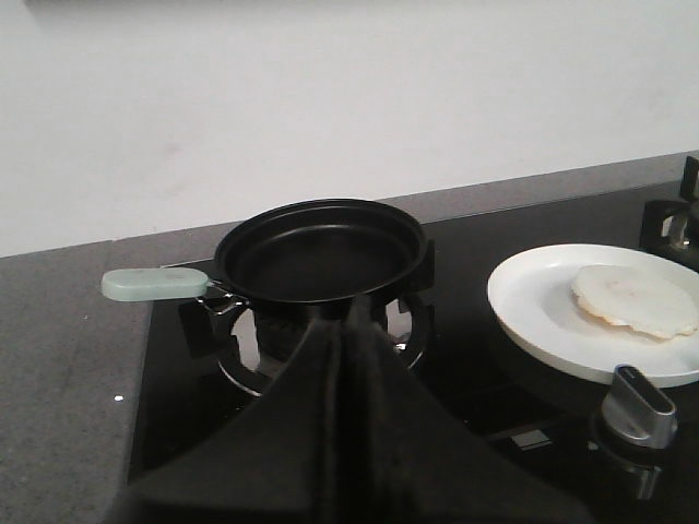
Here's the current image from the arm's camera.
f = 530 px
**Question:** what depth is the spot at pixel <109, 107> at
In inches, please. Digits only.
**Answer:** 23.4

**Question:** Looking at this photo, what's the depth of the spot at pixel <453, 181> (inches)? Digits only.
**Answer:** 29.2

**Question:** Would you say the spot at pixel <321, 33> lies more than 10 inches from where the camera is?
**Answer:** Yep.

**Question:** Is the spot at pixel <173, 270> less than 30 inches from the camera?
**Answer:** Yep.

**Question:** depth check: the spot at pixel <566, 24> beyond the spot at pixel <52, 418>?
**Answer:** Yep.

**Question:** Are the camera and the spot at pixel <552, 98> separated by more than 53 inches?
**Answer:** Nope.

**Question:** How far apart, point to point, are the spot at pixel <321, 33> and the spot at pixel <566, 24> (inches)? Digits only.
**Answer:** 12.2

**Question:** If you stretched a string from the spot at pixel <109, 107> straight to the spot at pixel <453, 181>, how long would it be (inches)? Digits only.
**Answer:** 17.3

